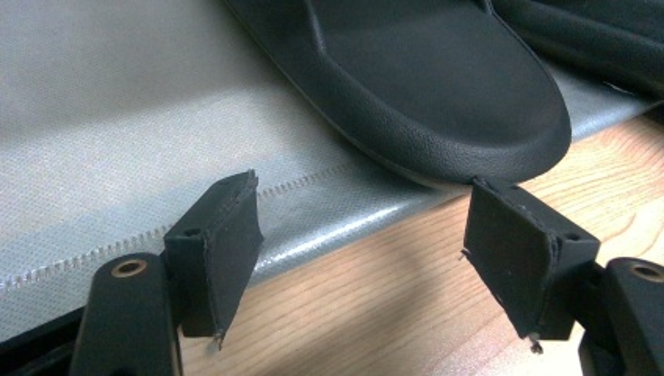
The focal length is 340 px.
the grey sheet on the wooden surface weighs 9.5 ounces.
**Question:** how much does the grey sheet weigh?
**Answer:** 9.5 ounces

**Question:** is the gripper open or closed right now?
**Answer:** open

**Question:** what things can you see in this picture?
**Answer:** gripper fingers, grey sheet, black molded objects, wooden surface

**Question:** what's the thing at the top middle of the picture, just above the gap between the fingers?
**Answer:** it's a smooth black molded object with a rounded end.

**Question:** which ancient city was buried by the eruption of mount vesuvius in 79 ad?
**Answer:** pompeii was buried when mount vesuvius erupted in 79 ad.

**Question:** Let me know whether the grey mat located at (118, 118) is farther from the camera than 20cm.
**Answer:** Nope

